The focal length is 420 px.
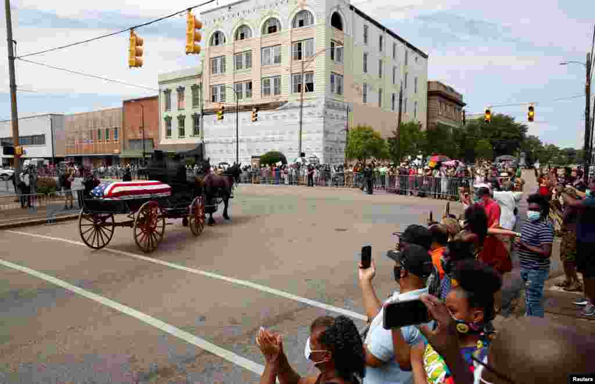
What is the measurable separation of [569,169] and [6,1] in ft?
75.0

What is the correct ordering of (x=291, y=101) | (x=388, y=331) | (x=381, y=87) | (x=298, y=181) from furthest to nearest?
(x=381, y=87) → (x=291, y=101) → (x=298, y=181) → (x=388, y=331)

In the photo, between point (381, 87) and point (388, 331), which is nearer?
point (388, 331)

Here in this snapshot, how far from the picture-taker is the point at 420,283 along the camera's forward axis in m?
2.79

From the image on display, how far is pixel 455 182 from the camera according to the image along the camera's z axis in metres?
21.6

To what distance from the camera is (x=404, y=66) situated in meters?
55.4

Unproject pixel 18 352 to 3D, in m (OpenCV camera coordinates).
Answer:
(-3.12, 1.79, 4.68)

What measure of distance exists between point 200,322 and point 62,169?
126ft

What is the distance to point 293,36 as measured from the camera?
4122 centimetres

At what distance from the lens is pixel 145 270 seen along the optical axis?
8.15 meters

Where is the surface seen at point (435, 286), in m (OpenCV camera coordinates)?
(1.30, 0.89, 3.93)

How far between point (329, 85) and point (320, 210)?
1013 inches

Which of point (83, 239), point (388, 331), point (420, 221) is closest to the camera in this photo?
point (388, 331)

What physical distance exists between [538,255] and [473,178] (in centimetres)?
2072

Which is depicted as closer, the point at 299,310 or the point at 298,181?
the point at 299,310

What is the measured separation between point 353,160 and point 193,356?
127ft

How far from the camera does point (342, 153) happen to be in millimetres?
42219

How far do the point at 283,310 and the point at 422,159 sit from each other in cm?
3584

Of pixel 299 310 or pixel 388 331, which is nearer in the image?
pixel 388 331

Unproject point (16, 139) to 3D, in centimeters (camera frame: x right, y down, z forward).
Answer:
(-1142, -214, 1698)

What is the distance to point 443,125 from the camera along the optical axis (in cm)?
6078

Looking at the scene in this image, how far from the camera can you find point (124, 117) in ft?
189

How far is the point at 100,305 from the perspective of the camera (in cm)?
620
